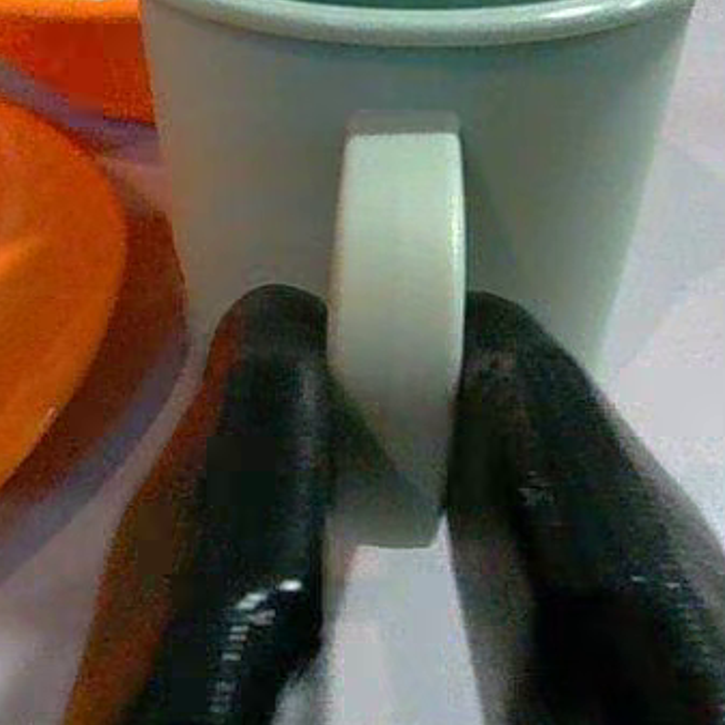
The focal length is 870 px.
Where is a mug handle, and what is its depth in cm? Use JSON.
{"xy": [399, 280], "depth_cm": 7.7}
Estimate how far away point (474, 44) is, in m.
0.092
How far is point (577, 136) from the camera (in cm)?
10.6
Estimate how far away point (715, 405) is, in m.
0.148
